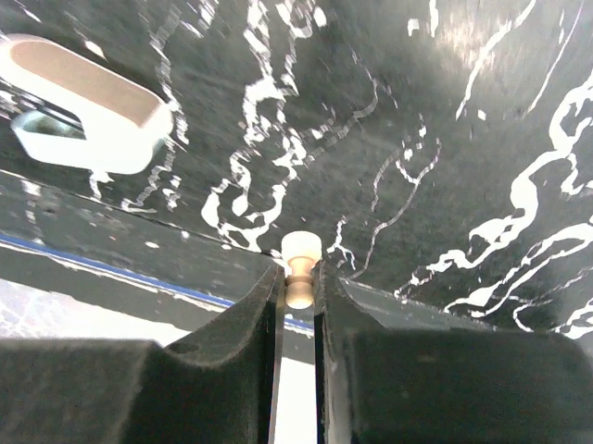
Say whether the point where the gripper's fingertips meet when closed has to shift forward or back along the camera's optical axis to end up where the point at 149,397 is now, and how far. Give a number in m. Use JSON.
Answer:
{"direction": "back", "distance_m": 0.112}

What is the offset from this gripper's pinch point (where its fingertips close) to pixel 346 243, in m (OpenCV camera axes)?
(0.029, -0.006, 0.090)

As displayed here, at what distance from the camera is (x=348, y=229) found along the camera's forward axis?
0.23m

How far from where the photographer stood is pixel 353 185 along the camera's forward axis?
0.681 feet

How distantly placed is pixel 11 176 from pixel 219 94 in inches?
5.79

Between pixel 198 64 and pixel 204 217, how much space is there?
0.09 m

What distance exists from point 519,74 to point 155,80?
0.507 ft

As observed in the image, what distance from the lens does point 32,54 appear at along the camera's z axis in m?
0.17

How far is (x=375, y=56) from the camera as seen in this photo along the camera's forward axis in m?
0.16

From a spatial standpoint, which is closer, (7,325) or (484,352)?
(484,352)

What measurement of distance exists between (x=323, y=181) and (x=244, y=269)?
0.10 metres

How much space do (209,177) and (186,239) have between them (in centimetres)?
5.9

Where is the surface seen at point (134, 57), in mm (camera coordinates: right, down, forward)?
(-69, -71, 177)

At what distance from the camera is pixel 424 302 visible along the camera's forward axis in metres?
0.27

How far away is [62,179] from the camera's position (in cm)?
23.7

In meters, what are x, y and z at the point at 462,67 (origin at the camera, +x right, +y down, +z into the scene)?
(0.067, -0.062, 0.157)

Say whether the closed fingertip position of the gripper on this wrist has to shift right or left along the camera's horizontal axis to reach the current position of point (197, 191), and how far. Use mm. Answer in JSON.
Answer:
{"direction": "left", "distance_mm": 56}

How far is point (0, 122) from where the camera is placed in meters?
0.21

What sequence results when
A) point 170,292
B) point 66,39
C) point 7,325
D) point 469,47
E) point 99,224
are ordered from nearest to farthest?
point 469,47
point 66,39
point 99,224
point 170,292
point 7,325

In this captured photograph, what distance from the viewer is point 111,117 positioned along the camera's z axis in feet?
0.55

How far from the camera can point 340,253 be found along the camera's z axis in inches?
9.68

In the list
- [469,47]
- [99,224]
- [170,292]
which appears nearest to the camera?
[469,47]

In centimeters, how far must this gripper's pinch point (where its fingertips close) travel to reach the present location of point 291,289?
0.7

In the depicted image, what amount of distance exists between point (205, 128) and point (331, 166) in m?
0.06

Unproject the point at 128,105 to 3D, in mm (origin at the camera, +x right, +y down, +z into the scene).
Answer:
(-71, -49, 174)

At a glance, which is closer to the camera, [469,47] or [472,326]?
[469,47]

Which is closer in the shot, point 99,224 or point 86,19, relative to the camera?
point 86,19
